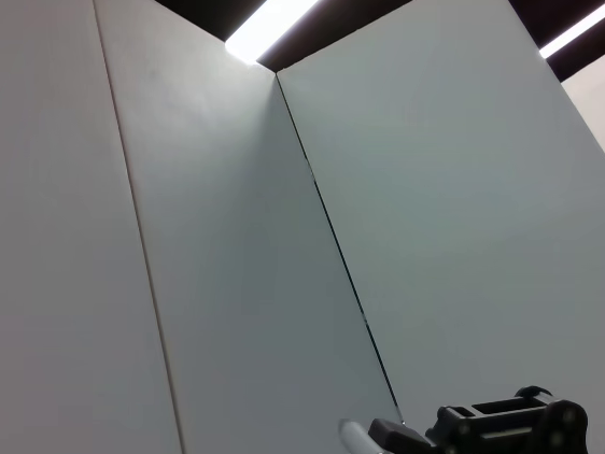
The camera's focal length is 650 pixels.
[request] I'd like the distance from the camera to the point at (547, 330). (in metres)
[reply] 0.840 meters
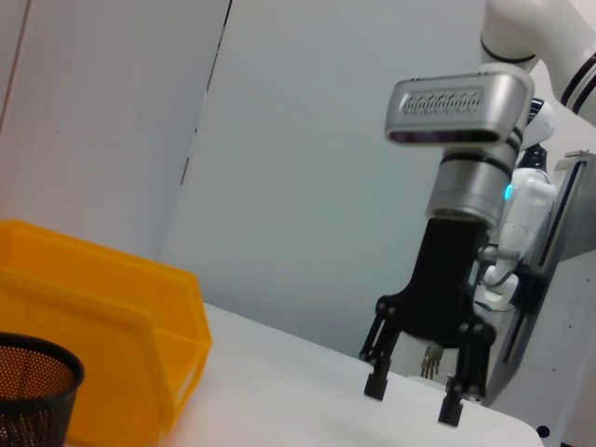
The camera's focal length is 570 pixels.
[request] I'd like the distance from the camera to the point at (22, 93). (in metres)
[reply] 0.499 meters
